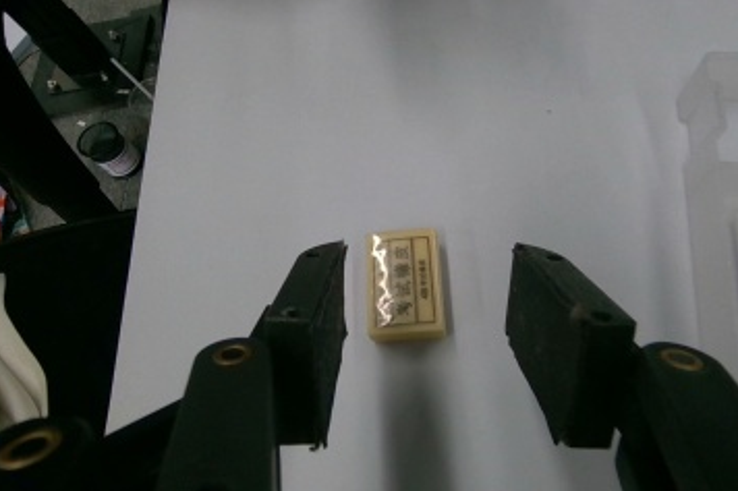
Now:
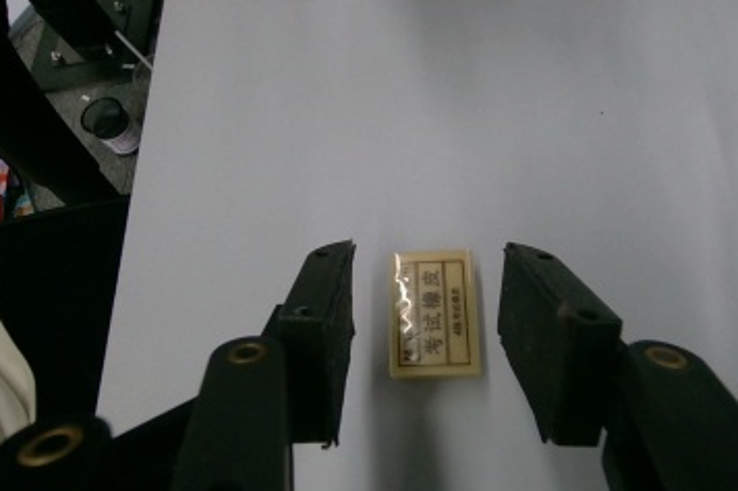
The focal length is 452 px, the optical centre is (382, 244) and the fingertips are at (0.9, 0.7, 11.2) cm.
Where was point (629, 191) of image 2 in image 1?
[573, 178]
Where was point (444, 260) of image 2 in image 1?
[412, 237]
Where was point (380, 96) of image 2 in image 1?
[359, 103]
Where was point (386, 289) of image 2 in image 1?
[365, 267]
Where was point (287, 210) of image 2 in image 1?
[278, 209]
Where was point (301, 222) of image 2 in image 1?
[291, 218]
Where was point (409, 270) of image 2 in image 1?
[383, 247]
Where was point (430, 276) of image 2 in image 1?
[401, 251]
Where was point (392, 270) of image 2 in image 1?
[370, 247]
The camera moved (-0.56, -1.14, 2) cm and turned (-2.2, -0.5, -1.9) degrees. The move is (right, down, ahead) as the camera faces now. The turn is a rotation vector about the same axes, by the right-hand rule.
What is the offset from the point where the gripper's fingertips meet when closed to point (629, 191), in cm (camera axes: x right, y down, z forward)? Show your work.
Same point in image 1: (573, 178)
Lens distortion: small
With the camera's turn undone = (573, 178) rotated by (2.2, 0.5, 1.9) degrees = (581, 166)
Disparity in x = 581 - 629 = -48 px
Pixels from centre = 581 - 382 = 199 px
Depth = (focal length · move right - pixels from centre · move ahead) / disparity = (452 · (-0.56) - 199 · 2) / (-48) = (-253.12 - 398) / (-48) = -651.12 / (-48) = 13.6 cm
Right of the camera = (x - centre x) · depth / focal length = (629 - 382) · 13.6 / 452 = 7.4 cm
Down from the camera = (y - centre y) · depth / focal length = (191 - 244) · 13.6 / 452 = -1.6 cm
From the fingertips = (right, down, depth) - fingertips = (7.4, -1.6, 13.6) - (0.9, 0.7, 11.2) = (6.5, -2.3, 2.4) cm
Between the fingers? no
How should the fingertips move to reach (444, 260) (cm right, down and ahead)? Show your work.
Same point in image 1: (412, 237)
Lens distortion: small
With the camera's turn undone = (412, 237) rotated by (2.2, 0.5, 1.9) degrees = (417, 221)
Disparity in y = 221 - 260 = -39 px
Pixels from centre = 221 - 244 = -23 px
Depth = (focal length · move down - pixels from centre · move ahead) / disparity = (452 · (-1.14) - (-23) · 2) / (-39) = (-515.28 - (-46)) / (-39) = -469.28 / (-39) = 12.0 cm
Right of the camera = (x - centre x) · depth / focal length = (444 - 382) · 12.0 / 452 = 1.6 cm
Down from the camera = (y - centre y) · depth / focal length = (260 - 244) · 12.0 / 452 = 0.4 cm
From the fingertips = (right, down, depth) - fingertips = (1.6, 0.4, 12.0) - (0.9, 0.7, 11.2) = (0.7, -0.3, 0.8) cm
Between the fingers? maybe
